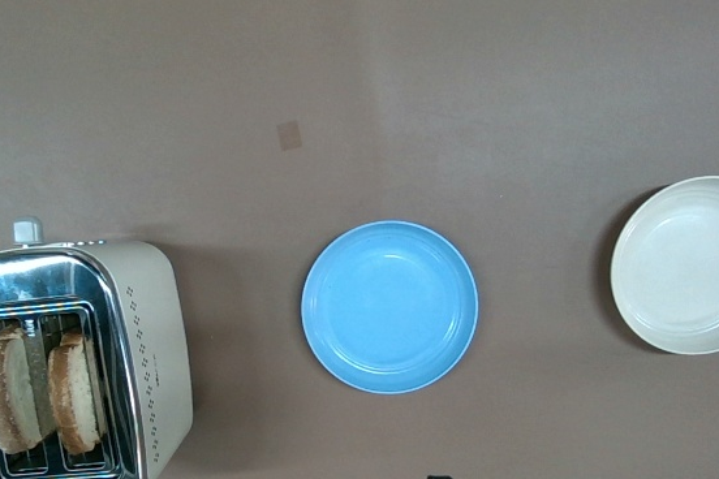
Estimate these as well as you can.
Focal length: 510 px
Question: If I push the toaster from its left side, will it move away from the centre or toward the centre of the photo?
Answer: toward the centre

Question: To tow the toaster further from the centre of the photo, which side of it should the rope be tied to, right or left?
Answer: left

